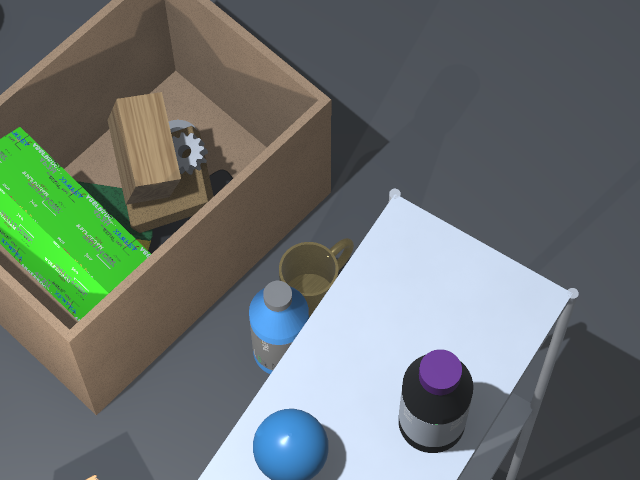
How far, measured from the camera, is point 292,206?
1.927 metres

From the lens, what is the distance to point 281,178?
1840 millimetres

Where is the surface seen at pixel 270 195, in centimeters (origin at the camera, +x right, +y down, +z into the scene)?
(-5.4, -4.9, 184.9)

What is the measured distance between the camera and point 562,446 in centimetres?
186.6

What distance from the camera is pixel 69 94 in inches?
74.77

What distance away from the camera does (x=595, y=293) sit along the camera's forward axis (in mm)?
1943

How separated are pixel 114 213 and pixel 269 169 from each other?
9.05 inches

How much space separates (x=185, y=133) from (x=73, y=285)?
26.3cm

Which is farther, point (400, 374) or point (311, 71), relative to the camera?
point (311, 71)

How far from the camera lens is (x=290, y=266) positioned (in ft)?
6.270

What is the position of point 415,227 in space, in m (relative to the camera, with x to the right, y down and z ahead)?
(0.077, -0.010, 1.373)

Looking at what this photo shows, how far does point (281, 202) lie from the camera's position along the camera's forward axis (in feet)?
6.203

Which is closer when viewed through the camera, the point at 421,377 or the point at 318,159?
the point at 421,377

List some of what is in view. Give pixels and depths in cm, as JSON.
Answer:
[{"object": "gear", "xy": [194, 155], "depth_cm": 187.7}, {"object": "ball", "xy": [290, 445], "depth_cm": 123.7}]

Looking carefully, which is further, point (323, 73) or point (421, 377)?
point (323, 73)

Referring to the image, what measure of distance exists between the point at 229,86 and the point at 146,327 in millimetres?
319

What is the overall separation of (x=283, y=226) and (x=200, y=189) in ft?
0.389

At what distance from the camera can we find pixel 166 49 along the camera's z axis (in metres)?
2.010
